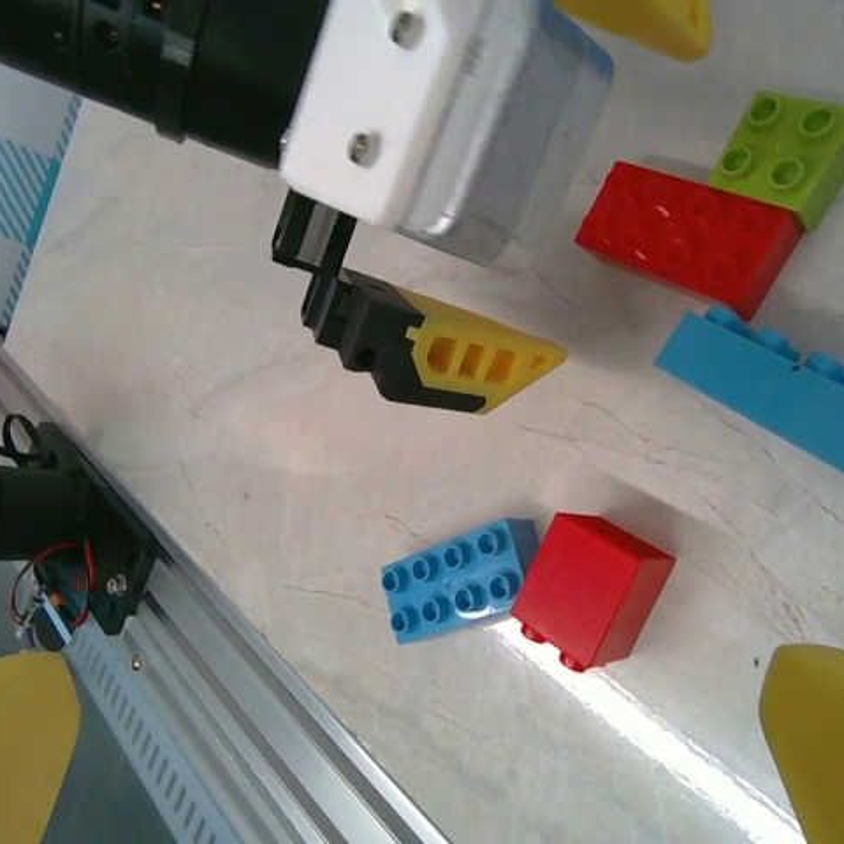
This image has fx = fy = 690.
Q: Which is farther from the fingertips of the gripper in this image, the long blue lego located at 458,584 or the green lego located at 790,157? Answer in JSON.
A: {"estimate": "green lego"}
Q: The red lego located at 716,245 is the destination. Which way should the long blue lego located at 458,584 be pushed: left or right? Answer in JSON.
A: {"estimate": "right"}
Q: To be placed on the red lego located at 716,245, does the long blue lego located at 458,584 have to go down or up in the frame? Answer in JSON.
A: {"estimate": "up"}
